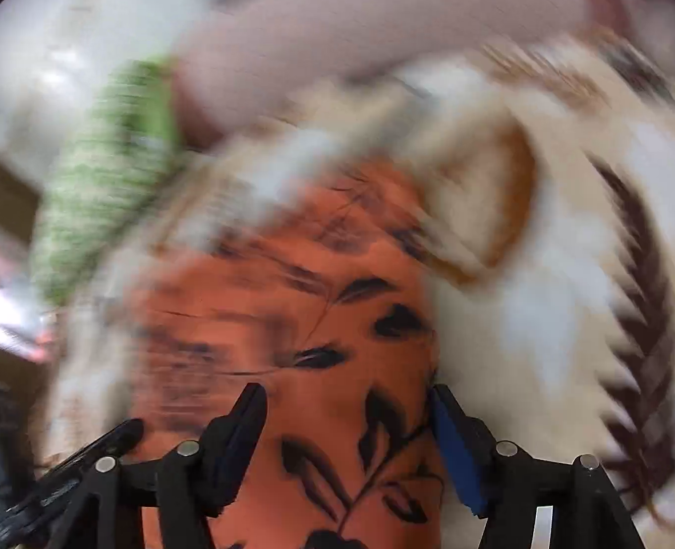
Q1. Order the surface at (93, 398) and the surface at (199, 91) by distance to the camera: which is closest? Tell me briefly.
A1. The surface at (93, 398).

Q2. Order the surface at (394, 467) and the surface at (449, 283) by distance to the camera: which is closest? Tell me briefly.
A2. The surface at (394, 467).

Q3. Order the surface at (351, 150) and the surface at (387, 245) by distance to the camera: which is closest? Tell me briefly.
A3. The surface at (387, 245).

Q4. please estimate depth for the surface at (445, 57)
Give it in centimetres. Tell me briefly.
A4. It's 28.0 centimeters away.

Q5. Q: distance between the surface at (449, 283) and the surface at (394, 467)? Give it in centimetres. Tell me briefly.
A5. Somewhere around 9.9 centimeters.

